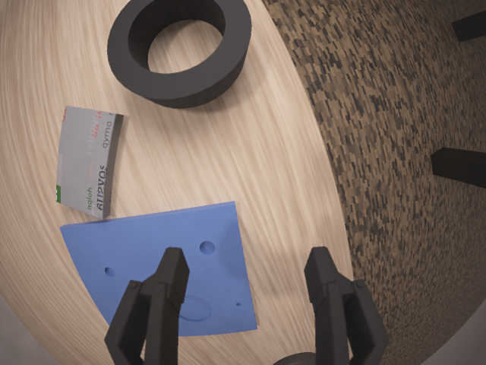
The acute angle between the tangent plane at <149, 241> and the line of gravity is 90°.
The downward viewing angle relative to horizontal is 78°.
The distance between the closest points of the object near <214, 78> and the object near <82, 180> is 2.7 centimetres.
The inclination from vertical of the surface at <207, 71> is 90°.
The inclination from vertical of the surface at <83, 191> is 90°.
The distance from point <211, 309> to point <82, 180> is 19.8 centimetres.
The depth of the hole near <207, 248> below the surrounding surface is 0.8 centimetres.
